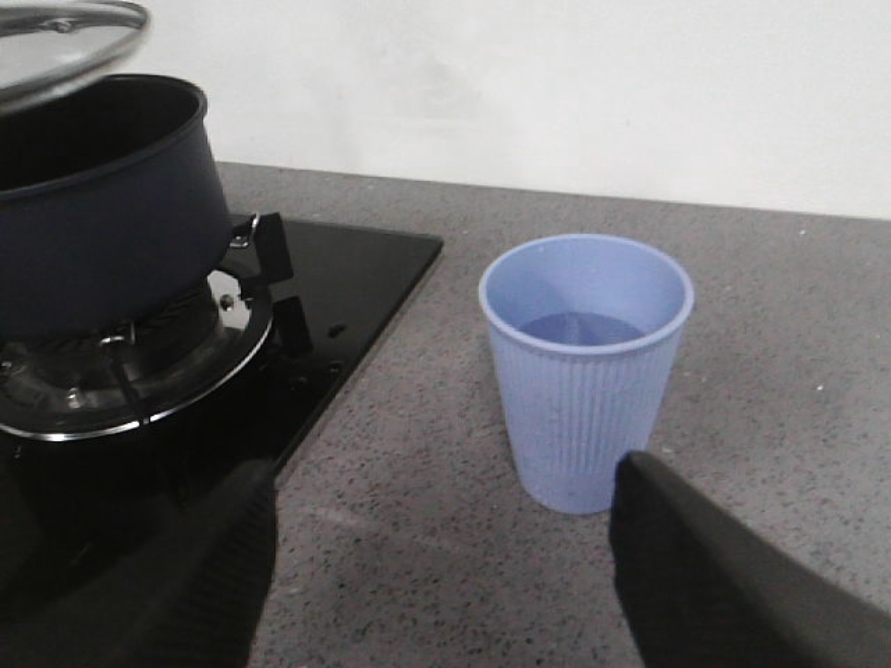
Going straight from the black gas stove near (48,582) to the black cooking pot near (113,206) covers 16.7 cm.
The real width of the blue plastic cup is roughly 7.1 cm.
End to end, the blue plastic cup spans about 12.0 cm.
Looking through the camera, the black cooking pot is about 30.9 cm away.
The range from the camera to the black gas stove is 29.9 cm.
